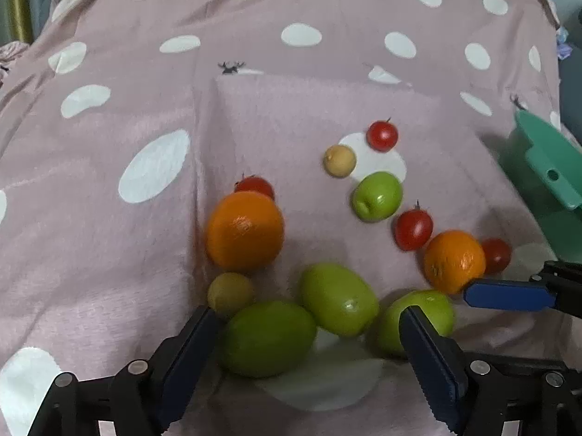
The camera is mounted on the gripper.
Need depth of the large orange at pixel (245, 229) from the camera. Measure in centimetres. Roughly 14.3 cm.
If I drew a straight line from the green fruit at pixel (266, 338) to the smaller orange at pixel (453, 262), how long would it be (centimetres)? Roughly 12.2 cm.
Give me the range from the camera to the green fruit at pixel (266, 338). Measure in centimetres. Roughly 11.5 cm.
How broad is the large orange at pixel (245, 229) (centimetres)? Roughly 4.3 cm.
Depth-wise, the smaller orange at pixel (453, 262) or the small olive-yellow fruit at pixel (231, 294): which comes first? The small olive-yellow fruit.
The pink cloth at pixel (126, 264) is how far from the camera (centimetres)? Roughly 14.1 cm.
